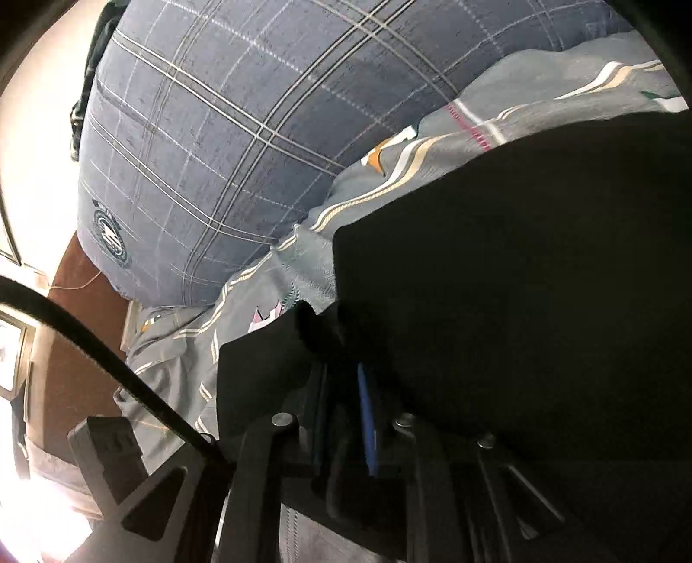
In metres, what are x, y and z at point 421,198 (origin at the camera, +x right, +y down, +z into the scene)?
(0.035, -0.044, 0.110)

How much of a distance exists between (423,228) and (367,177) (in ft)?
0.41

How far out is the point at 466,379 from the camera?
0.280ft

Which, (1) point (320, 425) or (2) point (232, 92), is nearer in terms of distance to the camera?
(1) point (320, 425)

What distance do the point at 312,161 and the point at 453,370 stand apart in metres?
0.26

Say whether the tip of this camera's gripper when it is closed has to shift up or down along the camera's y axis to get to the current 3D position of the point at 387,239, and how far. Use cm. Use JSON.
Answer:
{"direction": "up", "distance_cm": 6.3}

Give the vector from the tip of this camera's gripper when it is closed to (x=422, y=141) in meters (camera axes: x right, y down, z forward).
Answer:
(0.052, -0.141, 0.021)

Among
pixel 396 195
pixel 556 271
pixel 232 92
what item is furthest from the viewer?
pixel 232 92

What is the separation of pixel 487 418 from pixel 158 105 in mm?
414

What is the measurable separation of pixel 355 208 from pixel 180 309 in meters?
0.50

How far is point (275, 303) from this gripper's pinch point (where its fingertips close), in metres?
0.14

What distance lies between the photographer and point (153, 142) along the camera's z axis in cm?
24.3

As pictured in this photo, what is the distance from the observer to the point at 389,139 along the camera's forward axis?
8.95 inches

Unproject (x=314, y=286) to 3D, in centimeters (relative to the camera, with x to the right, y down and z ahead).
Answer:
(-2.2, -0.9, 20.7)

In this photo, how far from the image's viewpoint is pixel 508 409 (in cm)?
7.3

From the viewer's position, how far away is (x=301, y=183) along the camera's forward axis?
28.8cm

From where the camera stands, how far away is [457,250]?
95mm

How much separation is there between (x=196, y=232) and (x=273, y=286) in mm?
189

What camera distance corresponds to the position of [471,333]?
0.285 ft

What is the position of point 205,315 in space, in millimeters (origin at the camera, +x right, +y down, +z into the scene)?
(-292, 38, 515)

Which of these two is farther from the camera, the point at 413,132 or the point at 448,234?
the point at 413,132

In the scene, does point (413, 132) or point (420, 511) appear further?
point (413, 132)

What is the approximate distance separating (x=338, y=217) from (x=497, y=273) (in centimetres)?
16.0

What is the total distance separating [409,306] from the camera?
0.350 ft

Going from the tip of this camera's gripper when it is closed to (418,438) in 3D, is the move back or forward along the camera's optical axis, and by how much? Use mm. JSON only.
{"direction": "back", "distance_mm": 59}

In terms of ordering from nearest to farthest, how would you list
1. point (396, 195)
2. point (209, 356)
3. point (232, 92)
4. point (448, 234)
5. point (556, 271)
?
1. point (556, 271)
2. point (448, 234)
3. point (396, 195)
4. point (232, 92)
5. point (209, 356)

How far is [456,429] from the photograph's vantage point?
0.09 m
